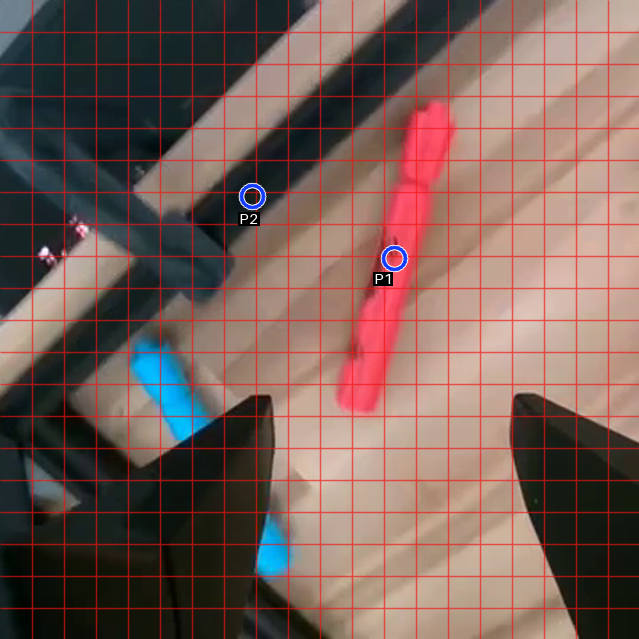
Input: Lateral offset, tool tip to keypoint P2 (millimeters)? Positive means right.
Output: -45
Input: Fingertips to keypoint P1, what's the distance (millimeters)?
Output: 119
